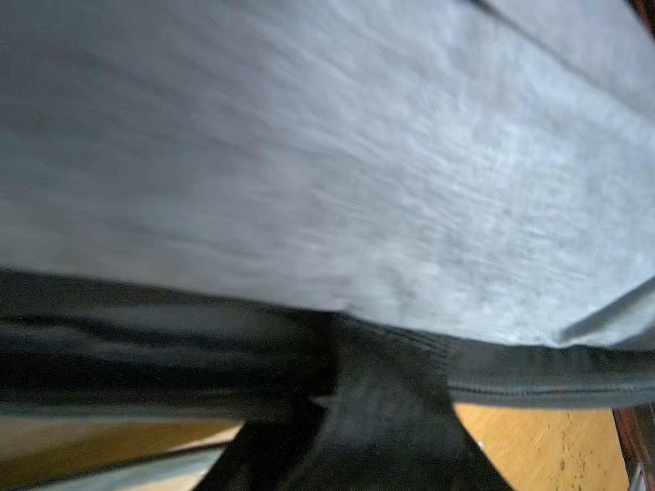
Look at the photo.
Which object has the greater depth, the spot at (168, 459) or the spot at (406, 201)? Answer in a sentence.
The spot at (168, 459) sits farther back.
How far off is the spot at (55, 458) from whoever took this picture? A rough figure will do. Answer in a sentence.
It's 10 cm away.
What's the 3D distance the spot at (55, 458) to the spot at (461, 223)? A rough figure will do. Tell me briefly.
Best guess: 15 cm.
